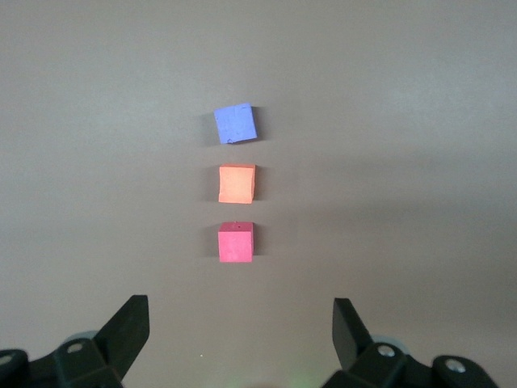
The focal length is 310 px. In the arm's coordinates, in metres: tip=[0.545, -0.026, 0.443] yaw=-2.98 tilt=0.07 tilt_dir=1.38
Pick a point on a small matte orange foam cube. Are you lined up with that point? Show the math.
Small matte orange foam cube: at (236, 177)
Going straight down, the gripper lands at: (261, 192)
Offset right in the image ≈ -0.043 m
Offset up in the image ≈ 0.037 m
Image right, in the arm's axes = (cos(yaw), sin(yaw)) = (cos(-2.98), sin(-2.98)) = (-0.987, -0.161)
Image up, in the arm's axes = (-sin(yaw), cos(yaw)) = (0.161, -0.987)
Move = offset right · image right + offset up · image up = -0.043 · (-0.987, -0.161) + 0.037 · (0.161, -0.987) = (0.048, -0.030) m
New position = tip + move = (0.545, -0.026) + (0.048, -0.030) = (0.593, -0.056) m
Length of the move = √(0.048² + (-0.030)²) = 0.057 m
Lined up (within 0.02 m)? 0.057 ≥ 0.02, so no
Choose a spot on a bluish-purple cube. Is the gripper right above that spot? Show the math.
Bluish-purple cube: at (236, 124)
Going straight down, the gripper lands at: (261, 192)
Offset right in the image ≈ -0.039 m
Offset up in the image ≈ 0.126 m
Image right, in the arm's axes = (cos(yaw), sin(yaw)) = (cos(-2.98), sin(-2.98)) = (-0.987, -0.161)
Image up, in the arm's axes = (-sin(yaw), cos(yaw)) = (0.161, -0.987)
Move = offset right · image right + offset up · image up = -0.039 · (-0.987, -0.161) + 0.126 · (0.161, -0.987) = (0.059, -0.118) m
New position = tip + move = (0.545, -0.026) + (0.059, -0.118) = (0.604, -0.144) m
Length of the move = √(0.059² + (-0.118)²) = 0.132 m
Lined up (within 0.02 m)? 0.132 ≥ 0.02, so no
